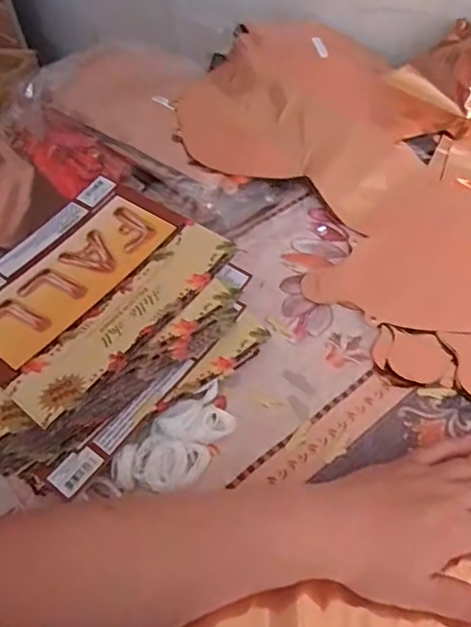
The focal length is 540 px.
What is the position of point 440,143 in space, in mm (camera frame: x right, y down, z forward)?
(214, -177, 554)

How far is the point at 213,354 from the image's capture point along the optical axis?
1.374ft

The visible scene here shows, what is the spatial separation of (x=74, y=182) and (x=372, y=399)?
0.352 metres

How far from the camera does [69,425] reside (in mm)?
373

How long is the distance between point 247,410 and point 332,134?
12.02 inches

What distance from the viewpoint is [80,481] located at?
0.362 m

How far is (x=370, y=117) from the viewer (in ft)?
1.828

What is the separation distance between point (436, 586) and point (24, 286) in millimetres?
356

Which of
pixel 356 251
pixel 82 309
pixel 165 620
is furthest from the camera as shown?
pixel 356 251

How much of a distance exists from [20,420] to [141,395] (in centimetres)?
8.3

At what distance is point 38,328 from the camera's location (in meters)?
0.397

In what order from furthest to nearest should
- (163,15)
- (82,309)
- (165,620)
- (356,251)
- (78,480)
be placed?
1. (163,15)
2. (356,251)
3. (82,309)
4. (78,480)
5. (165,620)

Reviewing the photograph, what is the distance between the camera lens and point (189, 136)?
1.766 feet

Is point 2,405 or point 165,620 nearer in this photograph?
point 165,620

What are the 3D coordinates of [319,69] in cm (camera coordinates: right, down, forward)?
(9.3, -27.1, 58.7)

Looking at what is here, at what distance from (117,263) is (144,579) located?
0.769ft

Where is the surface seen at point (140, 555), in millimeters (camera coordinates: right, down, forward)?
(-53, 136, 306)

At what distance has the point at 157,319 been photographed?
0.401m

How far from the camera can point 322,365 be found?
43.3 centimetres

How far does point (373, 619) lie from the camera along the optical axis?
327 millimetres

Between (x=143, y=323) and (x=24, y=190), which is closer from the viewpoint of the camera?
(x=143, y=323)

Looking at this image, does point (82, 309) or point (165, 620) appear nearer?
point (165, 620)

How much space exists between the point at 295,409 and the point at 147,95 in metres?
0.379
